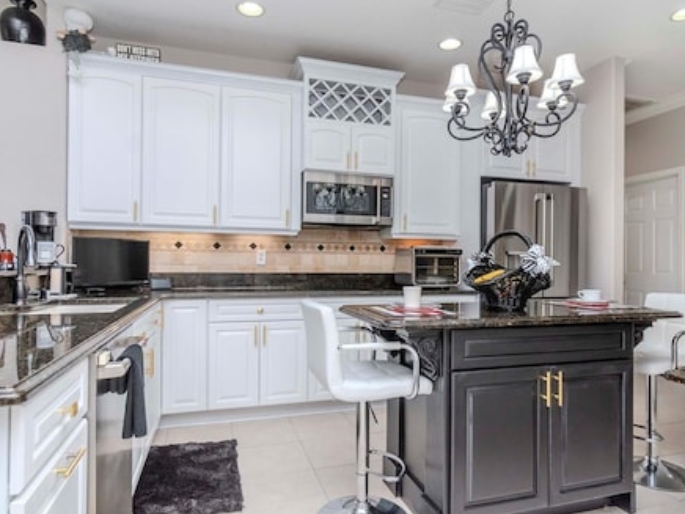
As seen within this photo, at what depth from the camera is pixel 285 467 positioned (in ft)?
8.36

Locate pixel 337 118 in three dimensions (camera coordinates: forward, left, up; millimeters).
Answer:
(3663, 40, 1107)

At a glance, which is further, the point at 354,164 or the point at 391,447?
the point at 354,164

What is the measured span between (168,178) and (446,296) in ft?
7.64

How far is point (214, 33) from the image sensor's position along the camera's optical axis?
350 centimetres

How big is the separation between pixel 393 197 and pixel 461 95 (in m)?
1.60

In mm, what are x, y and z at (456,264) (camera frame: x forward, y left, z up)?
(3854, -975, -68)

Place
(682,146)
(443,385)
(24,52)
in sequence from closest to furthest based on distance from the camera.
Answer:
(443,385) < (24,52) < (682,146)

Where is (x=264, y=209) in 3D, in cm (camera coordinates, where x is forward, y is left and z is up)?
(357, 60, 37)

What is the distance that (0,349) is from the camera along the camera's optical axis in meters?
1.11

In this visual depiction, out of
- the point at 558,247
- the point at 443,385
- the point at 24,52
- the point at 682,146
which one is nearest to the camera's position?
the point at 443,385

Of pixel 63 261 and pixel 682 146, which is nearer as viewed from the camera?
pixel 63 261

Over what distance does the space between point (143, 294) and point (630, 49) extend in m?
4.12

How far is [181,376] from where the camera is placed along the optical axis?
313 centimetres

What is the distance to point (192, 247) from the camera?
3.77m

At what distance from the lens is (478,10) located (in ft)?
10.1

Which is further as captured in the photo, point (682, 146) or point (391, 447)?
point (682, 146)

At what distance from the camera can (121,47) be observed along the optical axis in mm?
3309

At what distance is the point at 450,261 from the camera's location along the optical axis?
151 inches

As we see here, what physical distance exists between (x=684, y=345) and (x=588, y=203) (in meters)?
1.75

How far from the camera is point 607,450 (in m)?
1.95

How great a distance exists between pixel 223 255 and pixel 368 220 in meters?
1.24

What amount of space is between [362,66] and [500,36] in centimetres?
164
